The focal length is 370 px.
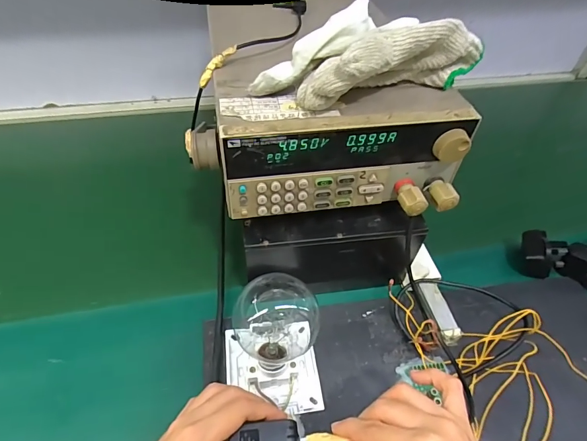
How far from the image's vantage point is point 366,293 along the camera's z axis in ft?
1.448

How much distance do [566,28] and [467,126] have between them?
0.749 m

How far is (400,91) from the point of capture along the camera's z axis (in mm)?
333

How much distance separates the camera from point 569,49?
818 mm

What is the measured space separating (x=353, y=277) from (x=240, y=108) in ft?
0.792

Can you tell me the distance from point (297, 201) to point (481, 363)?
0.237m

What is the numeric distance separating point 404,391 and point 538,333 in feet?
0.637

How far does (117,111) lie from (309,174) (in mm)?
506

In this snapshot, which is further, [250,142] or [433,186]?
[433,186]

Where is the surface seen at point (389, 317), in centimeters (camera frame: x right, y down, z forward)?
(10.6, 10.6, 41.3)

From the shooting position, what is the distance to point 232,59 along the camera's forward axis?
344mm

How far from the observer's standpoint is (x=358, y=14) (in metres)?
0.308

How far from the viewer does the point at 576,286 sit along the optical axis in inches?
17.53

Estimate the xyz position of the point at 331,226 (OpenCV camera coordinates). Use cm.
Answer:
(3.7, 0.5, 36.3)

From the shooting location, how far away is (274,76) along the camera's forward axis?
0.984 ft

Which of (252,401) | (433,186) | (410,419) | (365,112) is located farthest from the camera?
(433,186)

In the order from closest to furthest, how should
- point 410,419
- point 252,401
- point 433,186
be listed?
point 410,419 < point 252,401 < point 433,186

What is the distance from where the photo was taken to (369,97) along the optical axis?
1.065 ft

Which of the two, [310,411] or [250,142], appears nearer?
[250,142]

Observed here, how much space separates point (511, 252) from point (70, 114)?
0.728 m

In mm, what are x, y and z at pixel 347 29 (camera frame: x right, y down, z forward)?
(44, -156, 304)

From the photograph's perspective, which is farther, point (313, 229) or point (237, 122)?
point (313, 229)

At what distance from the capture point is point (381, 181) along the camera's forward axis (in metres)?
0.337
